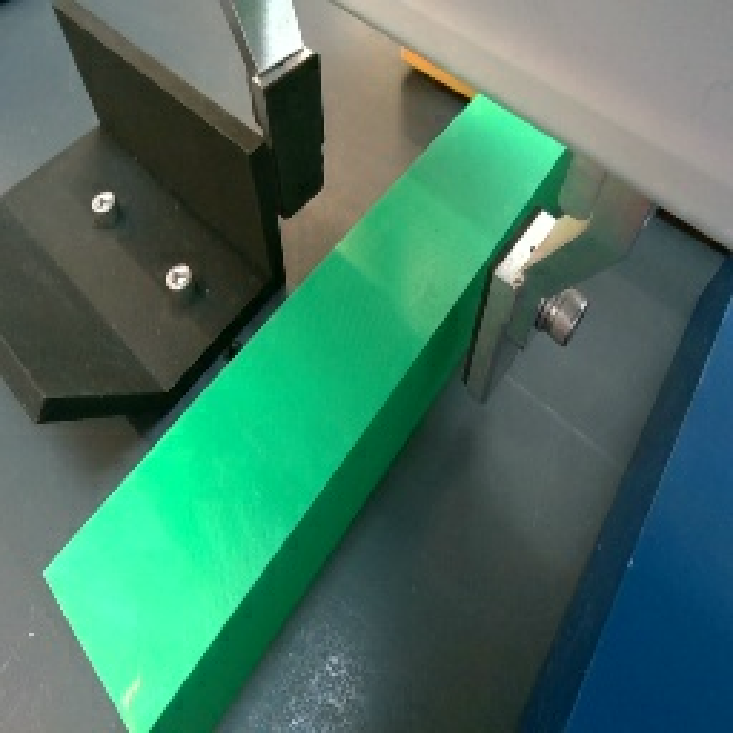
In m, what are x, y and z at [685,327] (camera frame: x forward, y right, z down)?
(0.166, 0.123, -0.011)

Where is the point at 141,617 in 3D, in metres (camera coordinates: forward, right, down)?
(0.092, -0.045, 0.039)

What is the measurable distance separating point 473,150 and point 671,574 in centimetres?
11.0

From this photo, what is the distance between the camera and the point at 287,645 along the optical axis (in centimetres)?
12.3

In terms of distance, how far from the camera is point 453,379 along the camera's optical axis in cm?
15.9

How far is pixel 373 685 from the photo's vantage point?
0.389 feet

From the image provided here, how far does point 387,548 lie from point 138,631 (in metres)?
0.069

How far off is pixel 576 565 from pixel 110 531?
125 mm

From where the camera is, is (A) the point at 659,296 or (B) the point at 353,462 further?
(A) the point at 659,296

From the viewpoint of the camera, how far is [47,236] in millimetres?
182

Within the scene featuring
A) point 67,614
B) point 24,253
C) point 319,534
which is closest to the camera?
point 67,614

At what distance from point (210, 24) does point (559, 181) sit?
217 mm

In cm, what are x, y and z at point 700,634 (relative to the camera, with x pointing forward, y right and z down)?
(8.9, 6.8, 4.0)

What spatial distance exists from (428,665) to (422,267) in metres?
0.083

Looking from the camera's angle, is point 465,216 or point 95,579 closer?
point 95,579

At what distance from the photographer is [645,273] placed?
0.584ft

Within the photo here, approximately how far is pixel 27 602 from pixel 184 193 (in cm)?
12.1

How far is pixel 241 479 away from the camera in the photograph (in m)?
0.105

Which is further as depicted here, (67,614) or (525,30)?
(67,614)

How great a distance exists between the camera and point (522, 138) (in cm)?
15.5

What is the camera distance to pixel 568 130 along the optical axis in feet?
0.208

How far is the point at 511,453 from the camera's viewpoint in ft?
0.479

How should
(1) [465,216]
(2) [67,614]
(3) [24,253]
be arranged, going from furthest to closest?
(3) [24,253] > (1) [465,216] > (2) [67,614]
